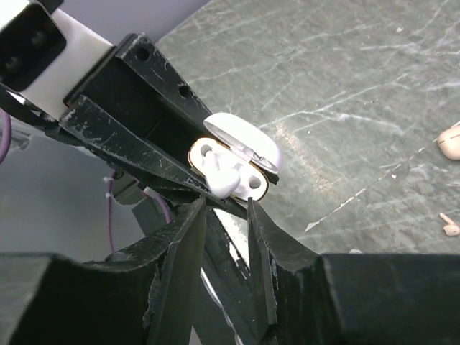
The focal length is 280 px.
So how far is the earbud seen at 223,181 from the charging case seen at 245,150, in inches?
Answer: 0.9 in
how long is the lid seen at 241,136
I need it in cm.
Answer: 4.9 cm
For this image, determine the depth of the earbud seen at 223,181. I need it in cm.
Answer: 15.6 cm
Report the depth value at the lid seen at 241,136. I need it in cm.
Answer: 15.8 cm
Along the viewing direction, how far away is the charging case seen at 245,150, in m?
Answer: 0.166 m
